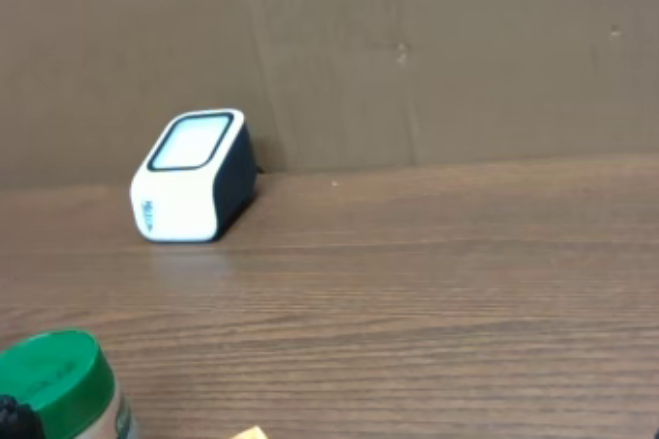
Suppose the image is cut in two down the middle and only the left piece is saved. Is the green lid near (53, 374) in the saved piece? yes
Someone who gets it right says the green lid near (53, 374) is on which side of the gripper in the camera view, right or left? left
